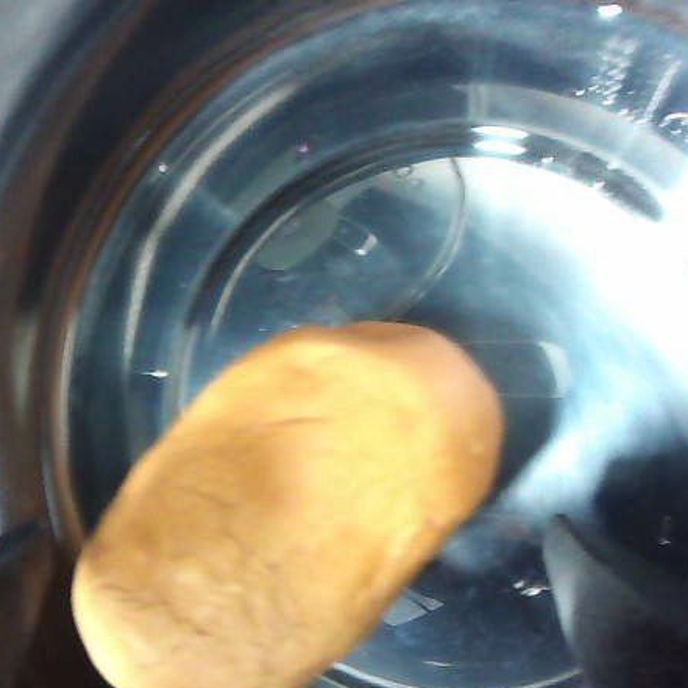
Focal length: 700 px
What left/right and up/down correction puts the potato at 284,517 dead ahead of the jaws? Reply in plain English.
Along its own axes, the gripper should go toward the potato at 284,517 by 0.3 cm left and 1.2 cm up.
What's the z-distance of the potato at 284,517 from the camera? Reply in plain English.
In camera coordinates, the potato at 284,517 has a depth of 10.8 cm.
